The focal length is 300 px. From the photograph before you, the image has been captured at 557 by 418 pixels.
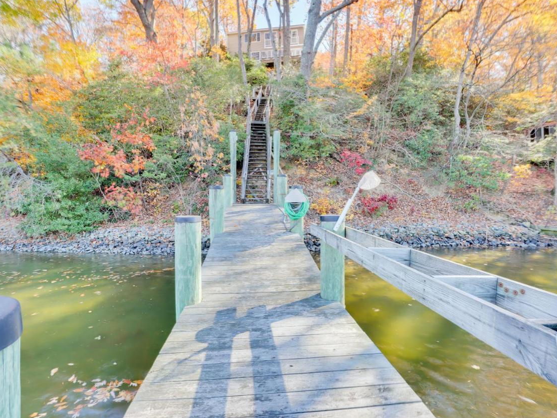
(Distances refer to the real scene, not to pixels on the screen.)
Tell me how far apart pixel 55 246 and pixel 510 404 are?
11.4 metres

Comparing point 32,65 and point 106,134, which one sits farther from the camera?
point 106,134

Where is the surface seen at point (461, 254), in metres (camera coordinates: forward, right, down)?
(8.88, 5.38, 1.34)

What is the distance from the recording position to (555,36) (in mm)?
11554

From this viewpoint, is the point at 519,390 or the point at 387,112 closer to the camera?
the point at 519,390

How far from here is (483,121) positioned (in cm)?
1298

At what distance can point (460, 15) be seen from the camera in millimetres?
14403

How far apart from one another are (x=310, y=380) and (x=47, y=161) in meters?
11.8

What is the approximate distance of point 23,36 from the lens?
11.3m

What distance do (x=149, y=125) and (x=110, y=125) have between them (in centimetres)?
133

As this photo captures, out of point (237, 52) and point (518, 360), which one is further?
point (237, 52)

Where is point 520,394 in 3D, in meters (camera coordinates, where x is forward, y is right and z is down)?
(3.44, 2.75, 2.10)

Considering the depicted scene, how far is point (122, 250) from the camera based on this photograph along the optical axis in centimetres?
921

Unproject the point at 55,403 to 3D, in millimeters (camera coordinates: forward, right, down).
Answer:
(3277, -2413, 2108)

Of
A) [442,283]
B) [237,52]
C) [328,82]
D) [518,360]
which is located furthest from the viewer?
[237,52]

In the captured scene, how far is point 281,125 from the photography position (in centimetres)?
1310

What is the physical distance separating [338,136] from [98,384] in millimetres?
11148

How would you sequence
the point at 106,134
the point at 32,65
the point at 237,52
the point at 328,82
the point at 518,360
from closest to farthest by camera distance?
the point at 518,360, the point at 32,65, the point at 106,134, the point at 328,82, the point at 237,52

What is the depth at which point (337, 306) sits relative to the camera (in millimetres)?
3307

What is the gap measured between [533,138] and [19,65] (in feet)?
62.3

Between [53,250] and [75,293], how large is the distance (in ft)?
13.7

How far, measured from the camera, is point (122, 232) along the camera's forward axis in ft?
32.6

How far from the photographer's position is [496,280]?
1.69 metres
